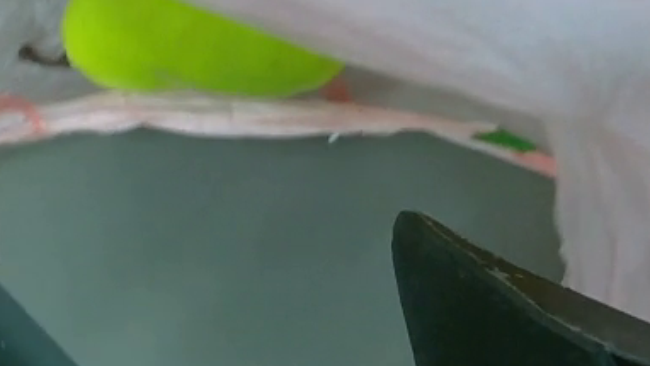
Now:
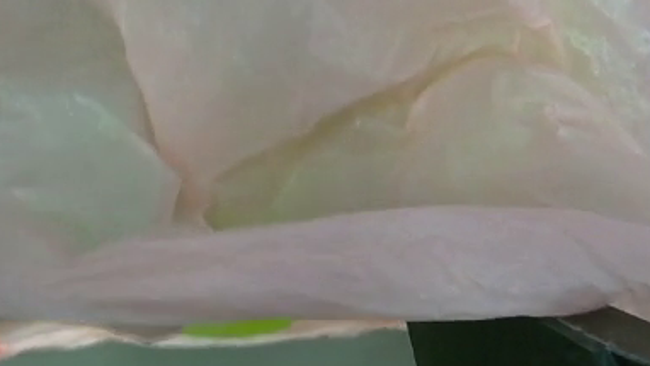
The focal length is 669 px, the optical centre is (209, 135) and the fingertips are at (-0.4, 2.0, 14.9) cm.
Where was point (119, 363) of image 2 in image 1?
[152, 165]
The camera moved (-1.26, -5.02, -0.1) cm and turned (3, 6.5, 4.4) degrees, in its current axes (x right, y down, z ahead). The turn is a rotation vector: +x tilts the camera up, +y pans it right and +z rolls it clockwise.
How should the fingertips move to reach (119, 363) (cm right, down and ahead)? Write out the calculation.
Match in image 1: (152, 165)
Lens distortion: small
Corrected for the turn = (152, 165) rotated by (-3, -6.5, -4.4) degrees = (78, 208)
Parallax in y = 208 - 363 = -155 px
Pixels from centre = 208 - 135 = 73 px
Depth = (focal length × move down - pixels from centre × move ahead) / parallax = (669 × (-5.02) - 73 × (-0.1)) / (-155) = (-3358.38 - (-7.3)) / (-155) = -3351.08 / (-155) = 21.6 cm
Right of the camera = (x - centre x) × depth / focal length = (119 - 209) × 21.6 / 669 = -2.9 cm
Down from the camera = (y - centre y) × depth / focal length = (363 - 135) × 21.6 / 669 = 7.4 cm
From the fingertips = (right, down, depth) - fingertips = (-2.9, 7.4, 21.6) - (-0.4, 2.0, 14.9) = (-2.5, 5.4, 6.7) cm
Between the fingers? no
